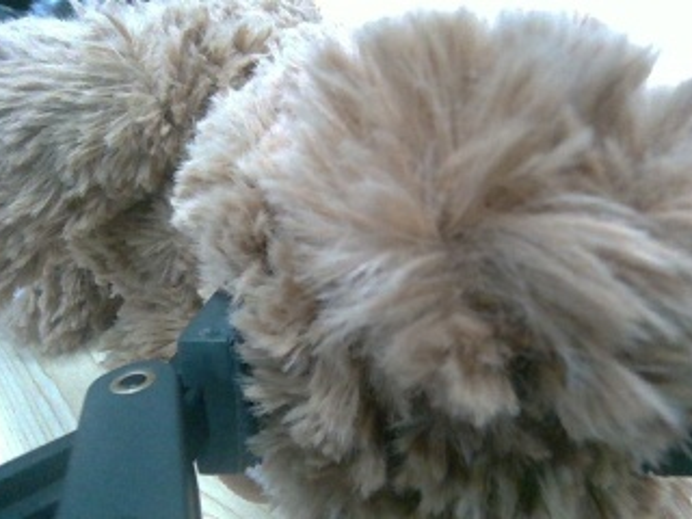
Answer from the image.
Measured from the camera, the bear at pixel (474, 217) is 5 cm away.
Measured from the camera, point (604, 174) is 5 cm away.
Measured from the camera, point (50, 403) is 21 cm away.
